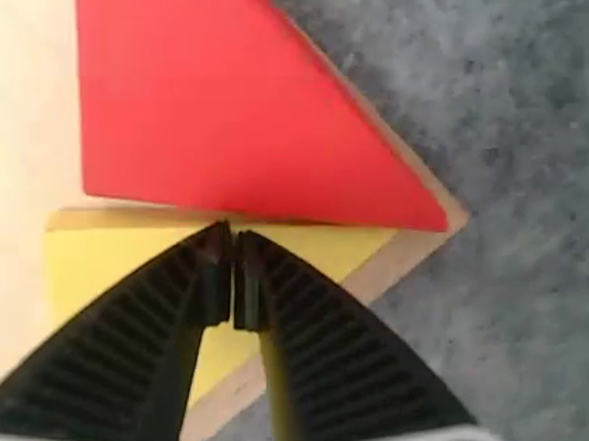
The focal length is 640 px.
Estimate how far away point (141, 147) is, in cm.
11.5
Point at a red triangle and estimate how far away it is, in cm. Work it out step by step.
Position in the image: (197, 88)
Opposite edges: (82, 164), (271, 4)
Apparent size = √((271 − 82)² + (164 − 4)²) = 248 px
Actual size ≈ 4.4 cm
Distance = focal length × actual size / apparent size = 640 × 4.4 / 248 = 11.4 cm
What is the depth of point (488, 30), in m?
0.125
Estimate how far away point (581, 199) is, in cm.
13.8
